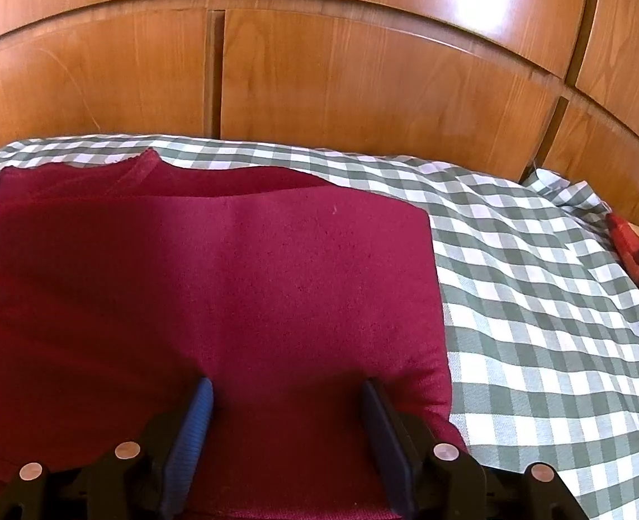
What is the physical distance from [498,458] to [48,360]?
0.601 feet

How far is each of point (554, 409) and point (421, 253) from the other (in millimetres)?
110

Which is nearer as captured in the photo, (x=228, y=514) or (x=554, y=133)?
(x=228, y=514)

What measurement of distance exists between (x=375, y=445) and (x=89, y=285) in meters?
0.12

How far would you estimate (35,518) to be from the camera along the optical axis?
1.40 inches

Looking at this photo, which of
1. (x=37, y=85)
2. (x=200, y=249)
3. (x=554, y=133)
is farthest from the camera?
(x=554, y=133)

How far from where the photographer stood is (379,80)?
0.31 m

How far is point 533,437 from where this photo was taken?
124 mm

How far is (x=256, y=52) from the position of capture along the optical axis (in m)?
0.29

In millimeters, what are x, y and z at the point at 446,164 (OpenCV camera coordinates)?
(124, -95, 316)

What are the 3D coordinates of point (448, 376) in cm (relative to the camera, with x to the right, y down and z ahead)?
(5.0, 4.2, 12.0)

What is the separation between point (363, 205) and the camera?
163 mm

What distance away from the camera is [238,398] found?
10.4 centimetres

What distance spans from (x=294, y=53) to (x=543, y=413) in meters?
0.34

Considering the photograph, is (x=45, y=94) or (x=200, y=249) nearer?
(x=200, y=249)

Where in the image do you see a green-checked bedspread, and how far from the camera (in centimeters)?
[539, 319], 18.3 centimeters

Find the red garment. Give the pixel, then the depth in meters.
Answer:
[176, 291], 0.122 meters

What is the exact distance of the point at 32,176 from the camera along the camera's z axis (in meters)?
0.18

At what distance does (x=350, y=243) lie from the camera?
148 mm
